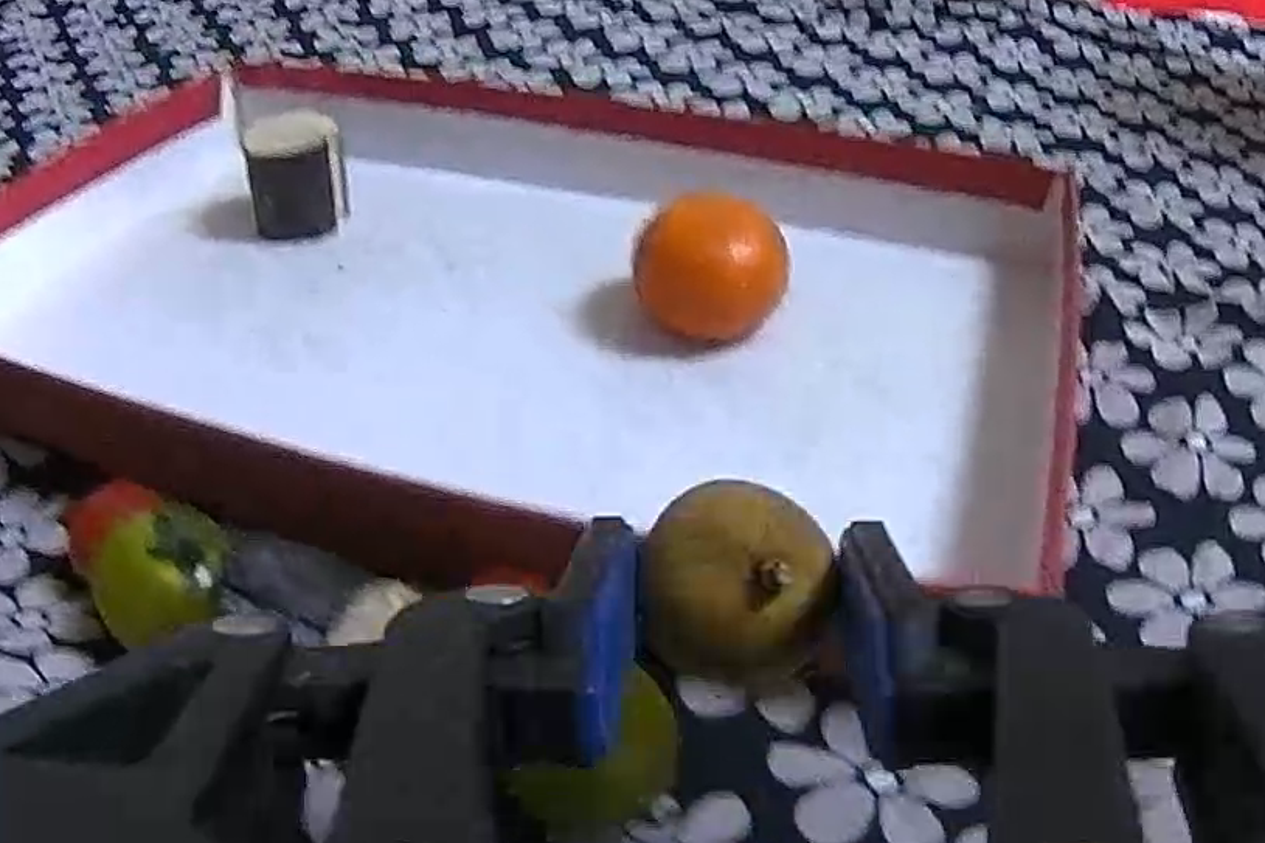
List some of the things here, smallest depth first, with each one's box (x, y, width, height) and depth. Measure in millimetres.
- orange fruit: [632, 193, 156, 150]; 304 mm
- black and white cylinder: [239, 109, 107, 132]; 351 mm

